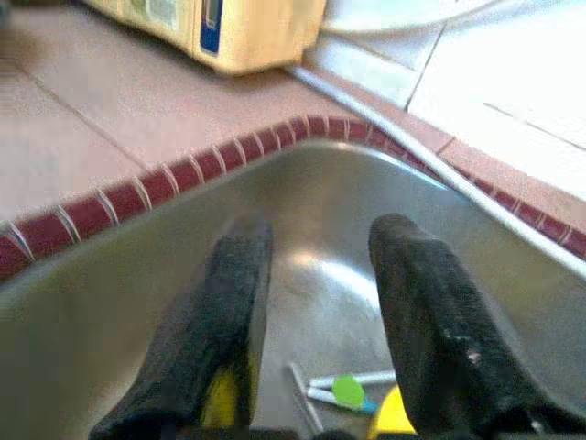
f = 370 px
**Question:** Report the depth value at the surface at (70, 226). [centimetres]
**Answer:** It's 16.7 cm away.

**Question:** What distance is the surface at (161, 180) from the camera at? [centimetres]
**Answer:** About 20.5 cm from the camera.

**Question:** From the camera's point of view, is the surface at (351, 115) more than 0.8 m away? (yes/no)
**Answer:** no

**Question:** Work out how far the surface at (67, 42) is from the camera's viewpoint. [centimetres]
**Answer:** Roughly 29.5 cm.

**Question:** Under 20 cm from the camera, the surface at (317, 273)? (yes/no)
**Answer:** no

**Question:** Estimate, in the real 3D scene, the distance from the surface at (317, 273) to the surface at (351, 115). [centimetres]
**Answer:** About 15.1 cm apart.

